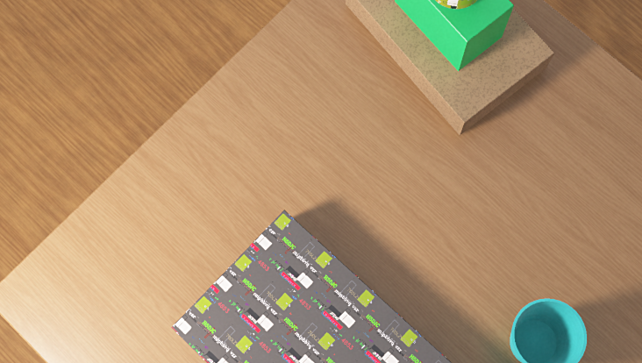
<question>Give the depth of the spot at pixel <567, 345> relative to the camera.</question>
<answer>41.6 inches</answer>
<question>Find the distance between the cup at <548, 336> and the camera.</question>
<answer>43.1 inches</answer>
<question>What's the camera depth reading for the box at <308, 327>?</question>
<answer>41.6 inches</answer>
<question>How far apart, point to point, are the box at <308, 327> and the spot at pixel <230, 281>?</question>
<answer>4.3 inches</answer>
<question>For this image, determine the depth of the spot at pixel <230, 281>.</question>
<answer>42.3 inches</answer>
